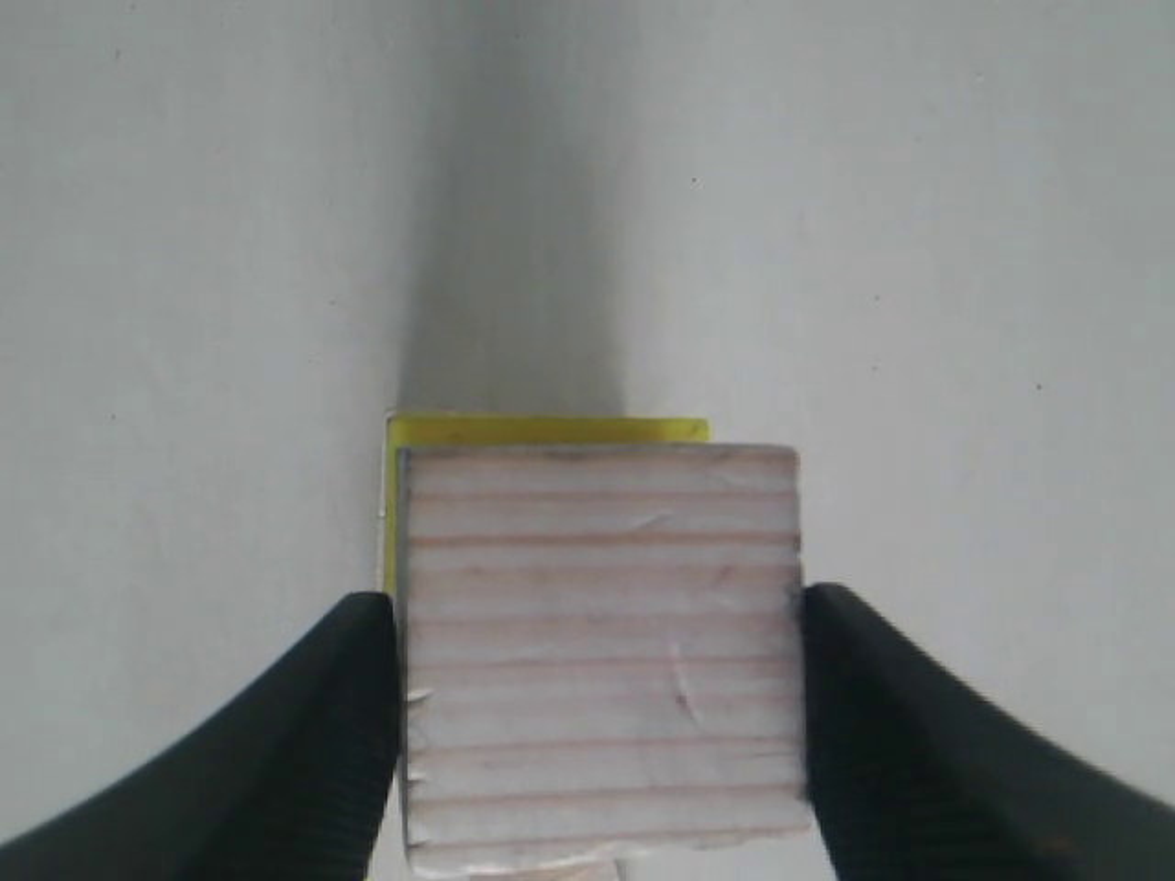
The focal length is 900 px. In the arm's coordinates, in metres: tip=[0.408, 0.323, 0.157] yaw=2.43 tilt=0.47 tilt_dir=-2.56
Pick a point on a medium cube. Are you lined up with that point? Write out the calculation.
Medium cube: at (603, 634)
Going straight down, the gripper lands at: (596, 657)
Error right in the picture ≈ -0.002 m
Error up in the picture ≈ 0.005 m
Picture right, in the arm's axes = (cos(yaw), sin(yaw)) = (cos(2.43), sin(2.43)) = (-0.757, 0.653)
Picture up, in the arm's axes = (-sin(yaw), cos(yaw)) = (-0.653, -0.757)
Move = error right × picture right + error up × picture up = -0.002 × (-0.757, 0.653) + 0.005 × (-0.653, -0.757) = (-0.002, -0.005) m
New position = tip + move = (0.408, 0.323) + (-0.002, -0.005) = (0.406, 0.318) m
Distance to move = √((-0.002)² + (-0.005)²) = 0.005 m
Lined up (within 0.02 m)? 0.005 < 0.02, so yes
